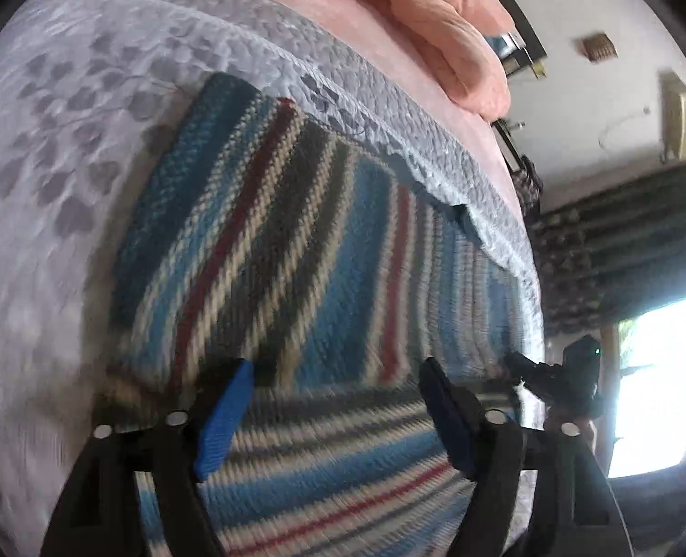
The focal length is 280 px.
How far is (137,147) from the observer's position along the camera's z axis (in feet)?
0.356

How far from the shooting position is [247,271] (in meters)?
0.121

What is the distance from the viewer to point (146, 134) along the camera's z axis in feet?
0.369

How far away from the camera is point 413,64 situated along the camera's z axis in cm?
47.7

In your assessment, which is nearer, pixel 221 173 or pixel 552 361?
pixel 221 173

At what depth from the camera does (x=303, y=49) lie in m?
0.224

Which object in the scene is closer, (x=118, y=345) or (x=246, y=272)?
(x=118, y=345)

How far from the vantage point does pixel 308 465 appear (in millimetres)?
127

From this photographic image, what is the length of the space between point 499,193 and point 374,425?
63.9cm

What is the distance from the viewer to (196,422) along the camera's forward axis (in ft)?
0.221

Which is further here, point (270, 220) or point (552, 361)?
point (552, 361)

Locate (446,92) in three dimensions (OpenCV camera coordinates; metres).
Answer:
(0.264, -0.472, 0.556)

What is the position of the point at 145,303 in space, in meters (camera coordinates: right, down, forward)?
(-0.074, 0.009, 0.086)

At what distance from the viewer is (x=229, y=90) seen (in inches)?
5.15

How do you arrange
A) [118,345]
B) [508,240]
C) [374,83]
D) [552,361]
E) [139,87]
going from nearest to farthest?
[118,345] < [139,87] < [374,83] < [508,240] < [552,361]

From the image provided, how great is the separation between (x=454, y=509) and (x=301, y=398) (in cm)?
24.8

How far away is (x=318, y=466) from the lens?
13.1 centimetres

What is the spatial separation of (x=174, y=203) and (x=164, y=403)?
0.084 meters

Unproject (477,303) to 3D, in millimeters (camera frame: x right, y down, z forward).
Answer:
(143, 25, 273)

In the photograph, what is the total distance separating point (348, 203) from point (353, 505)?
0.197m

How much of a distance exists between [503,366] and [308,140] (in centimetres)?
33.3

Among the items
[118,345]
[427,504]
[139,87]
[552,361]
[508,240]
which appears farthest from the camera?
[552,361]

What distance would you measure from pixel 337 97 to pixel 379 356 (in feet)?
0.791
